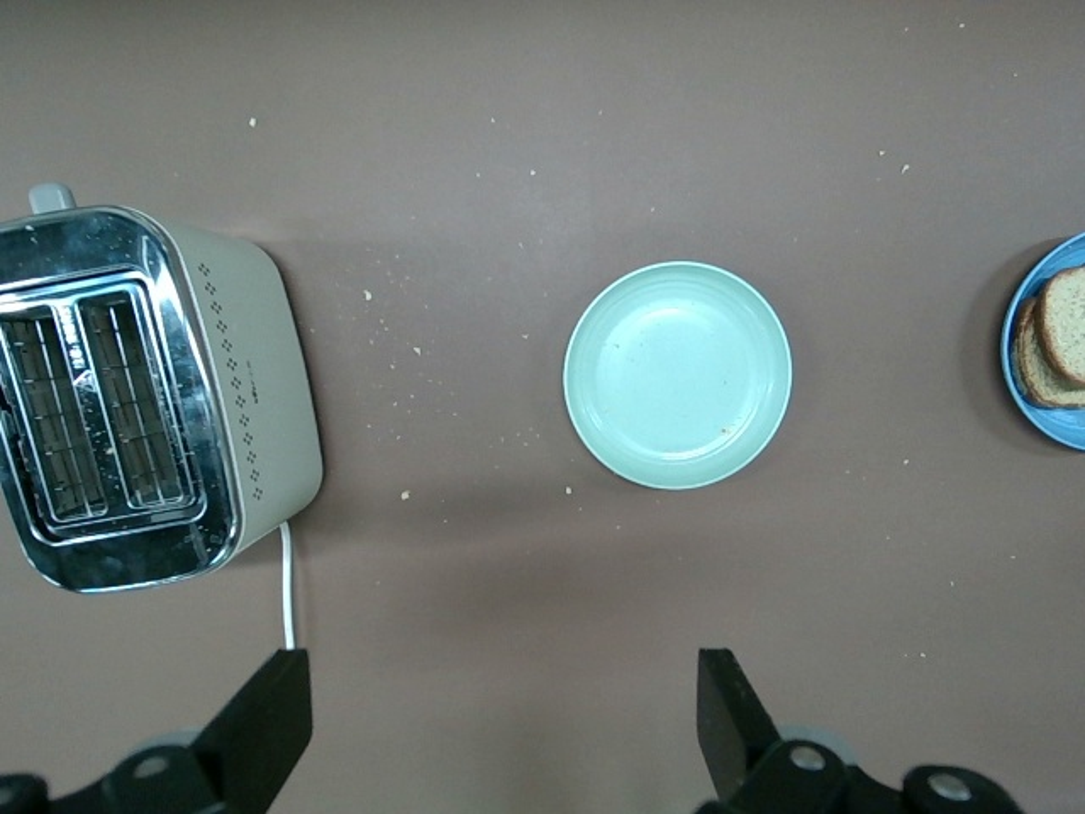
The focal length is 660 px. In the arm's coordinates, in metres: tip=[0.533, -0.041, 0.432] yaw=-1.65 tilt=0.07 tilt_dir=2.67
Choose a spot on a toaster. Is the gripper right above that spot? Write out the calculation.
Toaster: pixel (160, 423)
Spot straight below the gripper: (550, 407)
Offset right in the image ≈ -0.259 m
Offset up in the image ≈ 0.018 m (as if seen from straight overhead; perspective puts the point's pixel below the landing spot)
Image right, in the arm's axes = (cos(yaw), sin(yaw)) = (cos(-1.65), sin(-1.65)) = (-0.079, -0.997)
Image up, in the arm's axes = (-sin(yaw), cos(yaw)) = (0.997, -0.079)
Move = offset right × image right + offset up × image up = -0.259 × (-0.079, -0.997) + 0.018 × (0.997, -0.079) = (0.038, 0.257) m
Goal = tip + move = (0.533, -0.041) + (0.038, 0.257) = (0.571, 0.216) m
Distance to move = √(0.038² + 0.257²) = 0.260 m
Lined up (within 0.02 m)? 0.260 ≥ 0.02, so no
